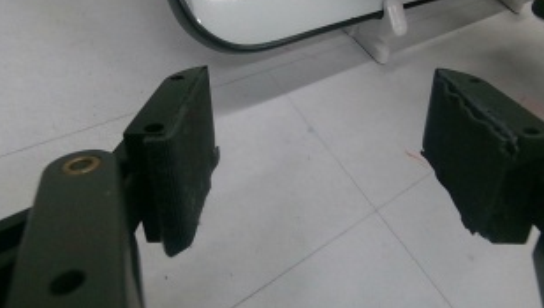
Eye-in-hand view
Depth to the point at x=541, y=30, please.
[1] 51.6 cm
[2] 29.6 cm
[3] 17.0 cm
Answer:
[2] 29.6 cm
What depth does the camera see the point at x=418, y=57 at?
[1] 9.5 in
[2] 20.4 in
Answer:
[1] 9.5 in
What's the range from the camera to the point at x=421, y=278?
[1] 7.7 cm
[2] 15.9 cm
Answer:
[2] 15.9 cm
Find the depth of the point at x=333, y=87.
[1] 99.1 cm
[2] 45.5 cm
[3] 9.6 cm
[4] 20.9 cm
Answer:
[4] 20.9 cm
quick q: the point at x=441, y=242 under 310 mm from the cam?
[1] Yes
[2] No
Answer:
[1] Yes
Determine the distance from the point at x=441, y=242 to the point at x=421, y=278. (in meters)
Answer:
0.022 m
